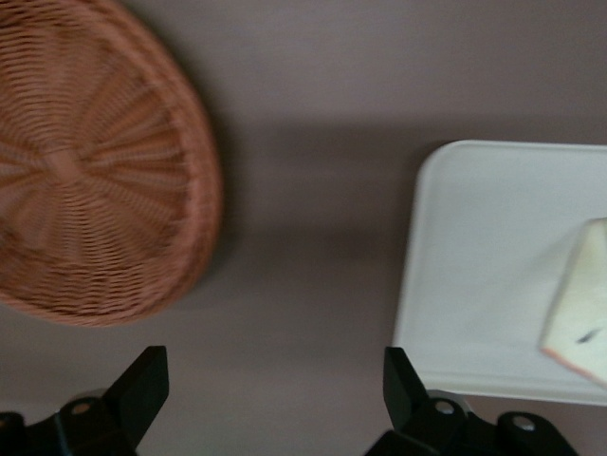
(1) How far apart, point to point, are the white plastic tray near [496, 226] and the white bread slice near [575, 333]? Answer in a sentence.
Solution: I'd say 14.1 centimetres.
